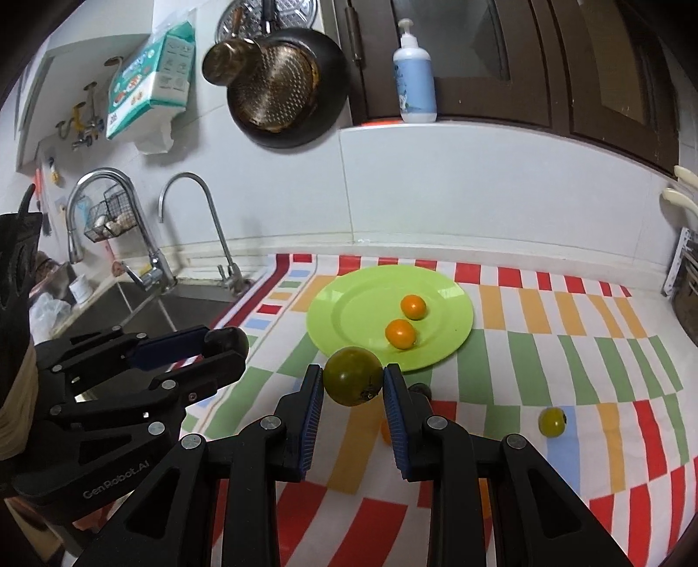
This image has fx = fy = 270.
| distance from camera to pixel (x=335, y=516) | 164 mm |
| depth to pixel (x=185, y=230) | 583 mm |
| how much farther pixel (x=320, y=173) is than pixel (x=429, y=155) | 65 mm |
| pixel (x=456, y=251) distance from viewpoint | 418 mm |
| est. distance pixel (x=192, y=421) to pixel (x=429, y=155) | 481 mm |
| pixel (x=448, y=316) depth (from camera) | 329 mm |
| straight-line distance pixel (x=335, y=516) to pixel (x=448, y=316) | 263 mm |
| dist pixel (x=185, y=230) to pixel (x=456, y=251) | 637 mm |
